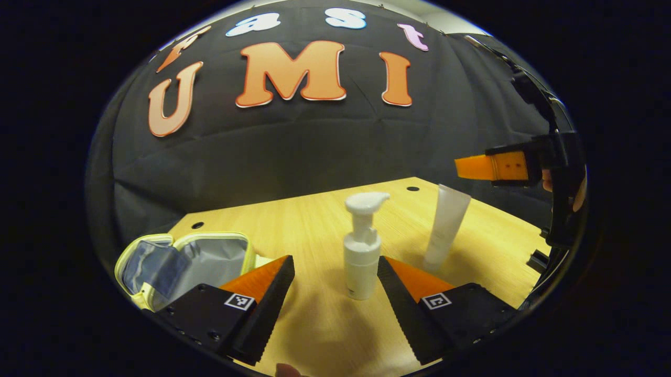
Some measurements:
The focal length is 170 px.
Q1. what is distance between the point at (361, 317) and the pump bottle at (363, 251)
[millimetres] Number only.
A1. 71

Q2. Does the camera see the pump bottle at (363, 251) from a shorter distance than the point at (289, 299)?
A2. yep

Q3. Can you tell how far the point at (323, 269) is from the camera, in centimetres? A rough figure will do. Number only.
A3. 15

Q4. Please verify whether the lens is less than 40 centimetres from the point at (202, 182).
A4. yep

